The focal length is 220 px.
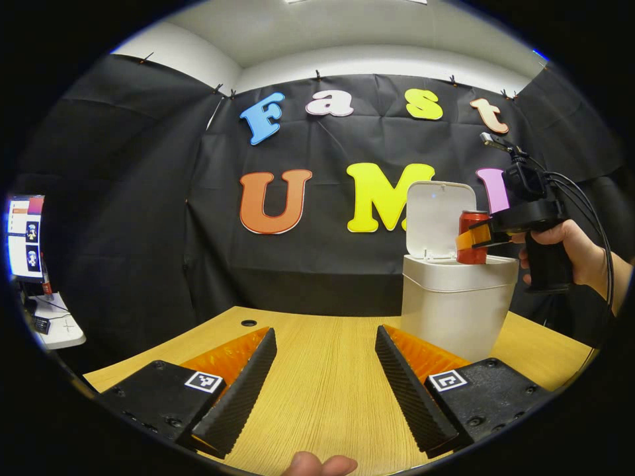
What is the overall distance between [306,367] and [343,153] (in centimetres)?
79.0

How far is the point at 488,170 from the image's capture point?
624mm

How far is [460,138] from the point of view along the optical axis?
0.654 metres

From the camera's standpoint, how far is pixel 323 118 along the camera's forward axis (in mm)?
760

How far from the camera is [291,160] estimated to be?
789 mm

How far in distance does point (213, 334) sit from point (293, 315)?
27.5 centimetres

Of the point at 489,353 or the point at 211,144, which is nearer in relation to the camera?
the point at 489,353

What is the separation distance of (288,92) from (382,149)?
1.874 feet

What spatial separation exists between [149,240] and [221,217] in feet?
1.020

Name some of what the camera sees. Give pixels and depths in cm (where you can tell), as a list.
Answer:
- white plastic desktop garbage bin (454, 311): 24.5 cm
- lit monitor (24, 238)
- light wooden table (321, 389): 28.4 cm
- can (473, 255)

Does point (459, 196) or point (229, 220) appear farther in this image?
point (229, 220)

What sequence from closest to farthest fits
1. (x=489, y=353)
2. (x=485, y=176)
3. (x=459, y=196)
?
1. (x=489, y=353)
2. (x=459, y=196)
3. (x=485, y=176)

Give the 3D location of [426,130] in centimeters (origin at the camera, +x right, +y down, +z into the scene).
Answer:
(44.4, -51.5, 68.8)

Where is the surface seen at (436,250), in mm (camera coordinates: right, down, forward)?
(272, 31, 427)

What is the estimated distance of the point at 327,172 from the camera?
0.761 metres

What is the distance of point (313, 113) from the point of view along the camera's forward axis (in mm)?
769

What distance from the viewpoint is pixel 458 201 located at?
40.5 cm

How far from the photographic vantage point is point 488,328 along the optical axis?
9.21 inches
